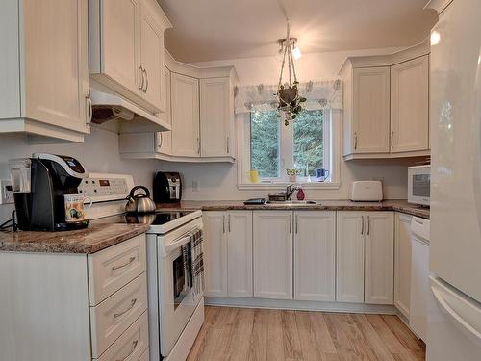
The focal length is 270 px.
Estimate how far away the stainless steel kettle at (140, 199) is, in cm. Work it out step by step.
Endpoints: (125, 206), (155, 206)
True size ≈ 22.5 cm
Apparent size = 155 − 125 = 30 px
Distance from the camera = focal length × true size ÷ apparent size = 270 × 22.5 ÷ 30 = 202.5 cm
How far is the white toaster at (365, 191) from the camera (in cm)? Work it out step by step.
Endpoints: (351, 191), (382, 191)
True size ≈ 29.9 cm
Apparent size = 382 − 351 = 31 px
Distance from the camera = focal length × true size ÷ apparent size = 270 × 29.9 ÷ 31 = 260.4 cm
